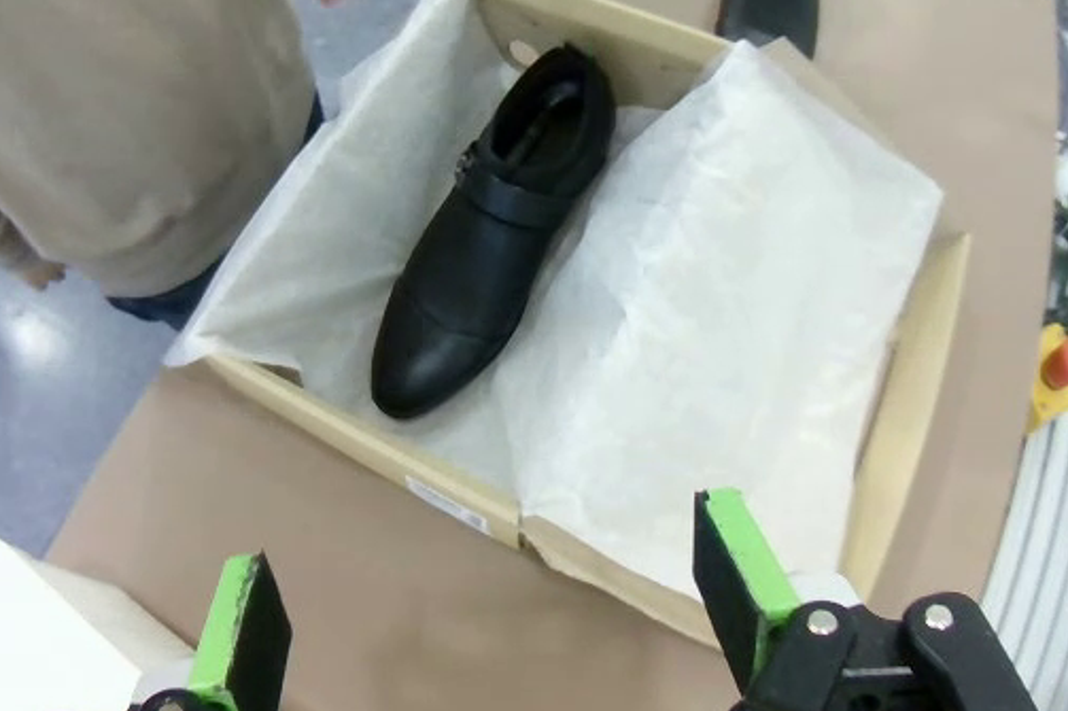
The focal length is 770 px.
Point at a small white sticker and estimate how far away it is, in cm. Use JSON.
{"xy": [444, 501], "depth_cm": 40.0}
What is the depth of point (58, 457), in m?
1.59
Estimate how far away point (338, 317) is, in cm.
52.4
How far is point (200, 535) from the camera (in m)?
0.50
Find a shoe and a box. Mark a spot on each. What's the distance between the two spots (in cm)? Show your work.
Shoe: at (461, 289), depth ≈ 48.5 cm
Box: at (650, 56), depth ≈ 50.4 cm
Difference in the image plane ≈ 21.1 cm
Depth difference = 50.4 - 48.5 = 1.9 cm
Total distance = sqrt(difference in the image plane^2 + depth difference^2) = sqrt(21.1^2 + 1.9^2) = 21.2 cm
